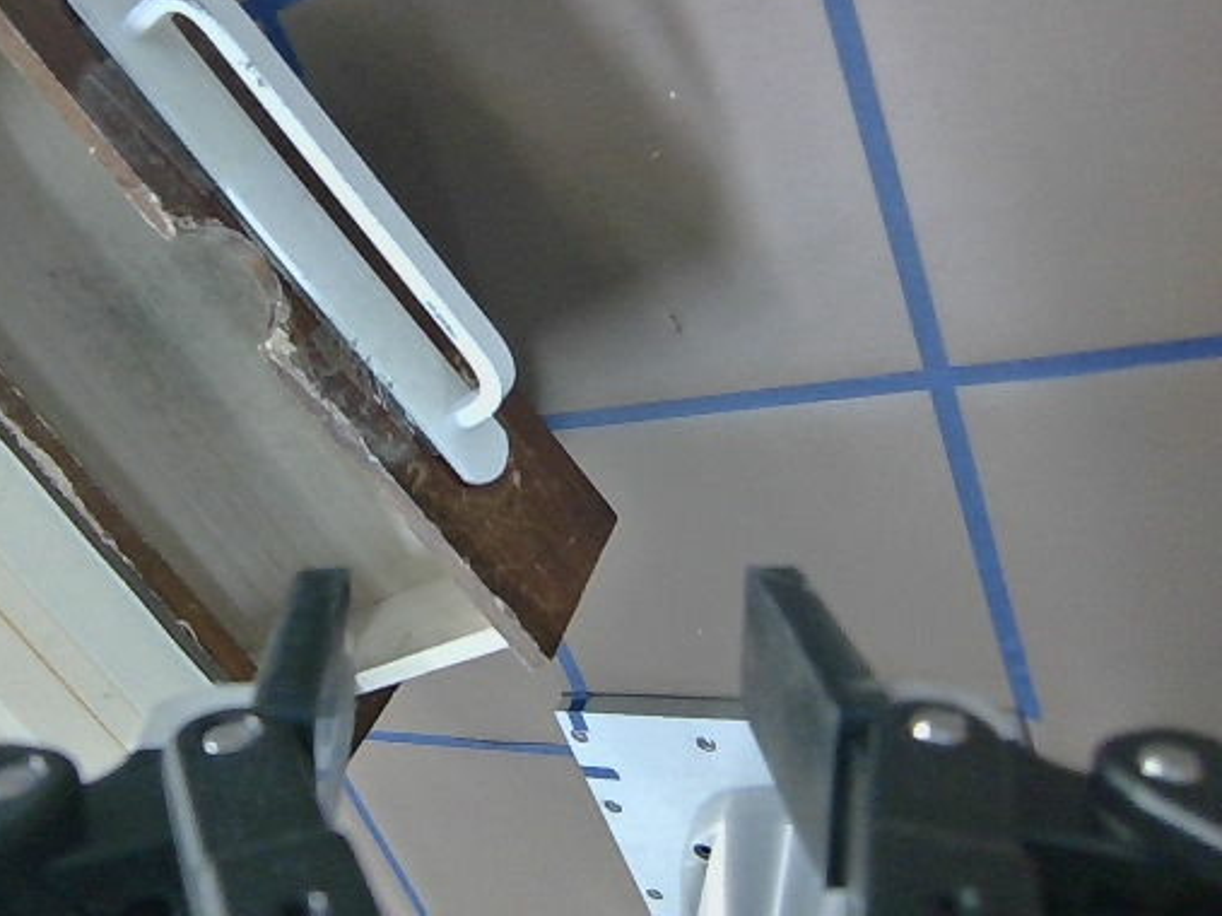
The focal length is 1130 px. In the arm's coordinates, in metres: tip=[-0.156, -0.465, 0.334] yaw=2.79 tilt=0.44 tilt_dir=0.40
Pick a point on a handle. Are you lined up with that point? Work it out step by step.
Handle: at (126, 18)
Where the gripper would land: (789, 54)
Error right in the image ≈ -0.177 m
Error up in the image ≈ 0.036 m
Image right, in the arm's axes = (cos(yaw), sin(yaw)) = (cos(2.79), sin(2.79)) = (-0.939, 0.344)
Image up, in the arm's axes = (-sin(yaw), cos(yaw)) = (-0.344, -0.939)
Move = error right * image right + error up * image up = -0.177 * (-0.939, 0.344) + 0.036 * (-0.344, -0.939) = (0.154, -0.095) m
Goal = tip + move = (-0.156, -0.465) + (0.154, -0.095) = (-0.002, -0.560) m
Distance to move = sqrt(0.154^2 + (-0.095)^2) = 0.181 m
Lined up (within 0.02 m)? 0.181 >= 0.02, so no
